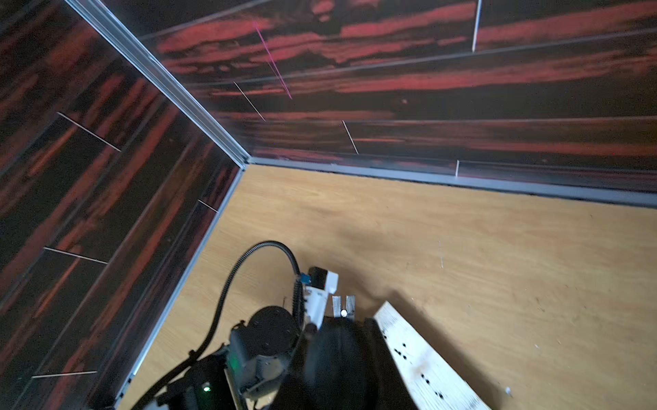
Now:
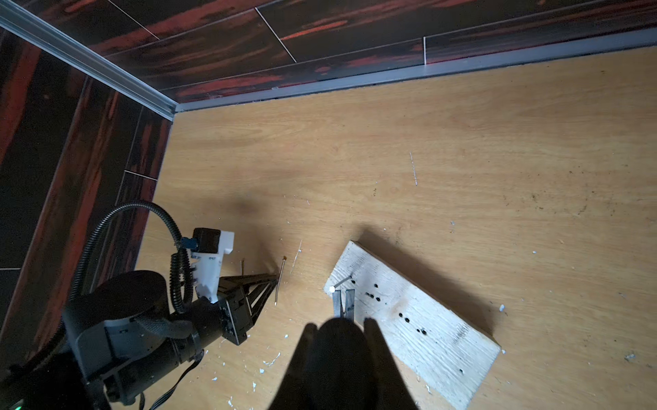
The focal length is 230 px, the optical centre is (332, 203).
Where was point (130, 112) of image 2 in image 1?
[216, 157]
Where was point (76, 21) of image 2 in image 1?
[213, 99]
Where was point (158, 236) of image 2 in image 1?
[211, 260]
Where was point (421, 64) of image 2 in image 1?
[453, 175]
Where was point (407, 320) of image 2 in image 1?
[427, 381]
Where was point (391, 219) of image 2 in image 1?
[419, 291]
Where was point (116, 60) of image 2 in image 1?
[222, 123]
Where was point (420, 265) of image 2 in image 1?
[439, 336]
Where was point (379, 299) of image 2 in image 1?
[405, 358]
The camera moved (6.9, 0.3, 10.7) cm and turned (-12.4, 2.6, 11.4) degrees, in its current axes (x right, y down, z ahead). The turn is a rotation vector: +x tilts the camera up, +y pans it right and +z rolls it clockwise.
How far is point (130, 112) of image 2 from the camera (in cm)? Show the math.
Match in image 1: (216, 157)
Lens distortion: small
Corrected for the turn = (216, 157) rotated by (12.4, -2.6, -11.4) degrees = (183, 128)
Disparity in x = 183 - 130 = 53 px
Pixels from centre = 183 - 332 = -149 px
Depth = (focal length * move right - pixels from centre * move ahead) / disparity = (230 * 6.9 - (-149) * 10.7) / 53 = (1587 - (-1594.3)) / 53 = 3181.3 / 53 = 60.0 cm
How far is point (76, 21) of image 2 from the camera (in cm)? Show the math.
Match in image 1: (213, 99)
Lens distortion: small, but non-square pixels can throw off triangulation
Estimated depth ≈ 41.6 cm
